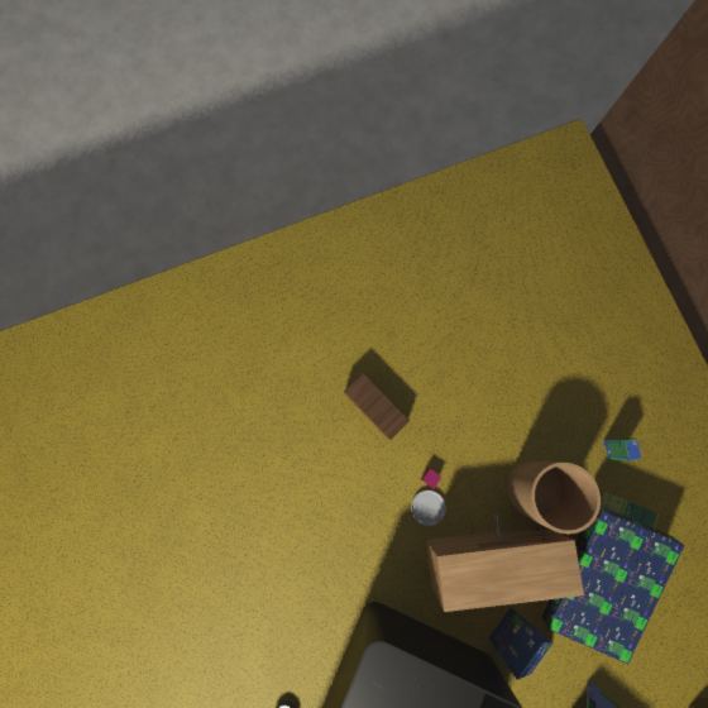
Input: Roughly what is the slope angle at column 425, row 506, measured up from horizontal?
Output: ~0°
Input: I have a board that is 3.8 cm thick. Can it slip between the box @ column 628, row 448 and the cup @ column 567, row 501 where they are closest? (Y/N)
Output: Y
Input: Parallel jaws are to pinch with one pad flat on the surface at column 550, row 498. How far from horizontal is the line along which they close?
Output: ~89°
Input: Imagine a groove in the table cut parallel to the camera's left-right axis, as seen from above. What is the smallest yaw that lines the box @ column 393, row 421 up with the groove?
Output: ~46°
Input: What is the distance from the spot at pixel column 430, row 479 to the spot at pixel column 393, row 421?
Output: ~10.3 cm
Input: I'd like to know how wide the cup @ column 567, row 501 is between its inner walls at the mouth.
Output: ~8.1 cm
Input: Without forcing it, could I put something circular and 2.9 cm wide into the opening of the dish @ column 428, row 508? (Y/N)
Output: Y
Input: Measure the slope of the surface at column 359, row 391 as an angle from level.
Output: ~0°
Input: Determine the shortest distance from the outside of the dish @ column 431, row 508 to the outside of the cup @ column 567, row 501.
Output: ~9.8 cm
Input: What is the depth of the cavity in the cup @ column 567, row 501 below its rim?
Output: ~10.7 cm
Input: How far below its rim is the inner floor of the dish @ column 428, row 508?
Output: ~0.6 cm
